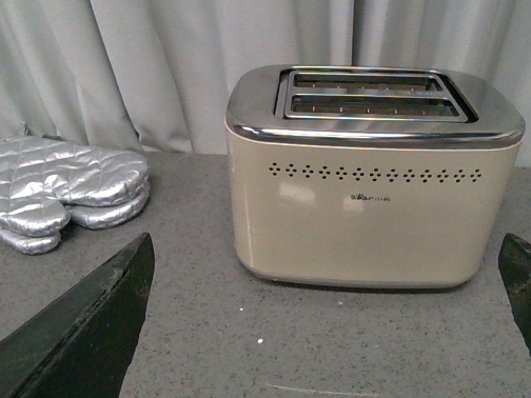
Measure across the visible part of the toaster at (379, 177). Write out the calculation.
Physical size: about 23.1 cm
Edge pixels: (230, 172), (507, 183)
Size in pixels = sqrt((507 - 230)^2 + (183 - 172)^2) = 277 px
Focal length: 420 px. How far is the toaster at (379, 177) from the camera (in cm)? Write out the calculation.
Distance = focal length * physical size / size in pixels = 420 * 23.1 / 277 = 35.0 cm
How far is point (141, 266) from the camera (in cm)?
9.0
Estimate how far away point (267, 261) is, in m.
0.40
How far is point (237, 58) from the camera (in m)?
0.55
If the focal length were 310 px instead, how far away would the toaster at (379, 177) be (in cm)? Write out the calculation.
Distance = focal length * physical size / size in pixels = 310 * 23.1 / 277 = 25.9 cm
